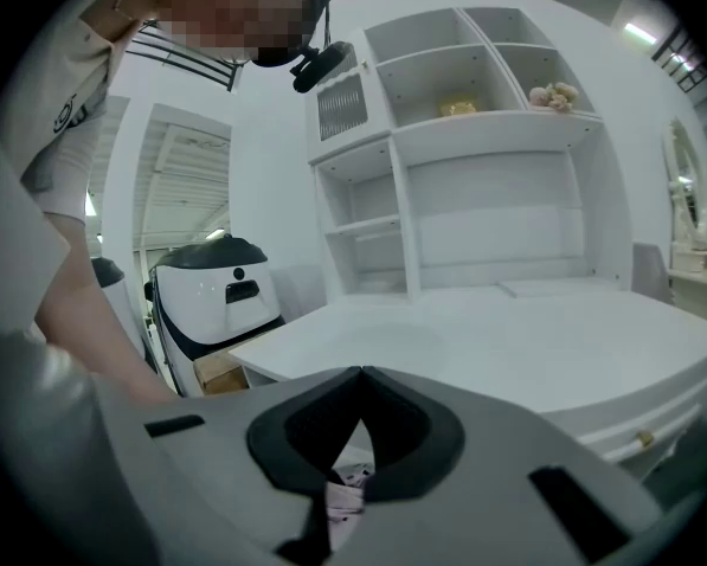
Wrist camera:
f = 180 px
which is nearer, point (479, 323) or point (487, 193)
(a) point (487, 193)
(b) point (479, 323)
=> (b) point (479, 323)
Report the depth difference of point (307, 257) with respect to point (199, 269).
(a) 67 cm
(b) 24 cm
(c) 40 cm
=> (c) 40 cm
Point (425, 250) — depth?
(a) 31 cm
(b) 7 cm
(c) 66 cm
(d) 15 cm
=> (c) 66 cm
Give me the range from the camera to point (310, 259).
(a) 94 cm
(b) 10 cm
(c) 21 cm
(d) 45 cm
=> (a) 94 cm
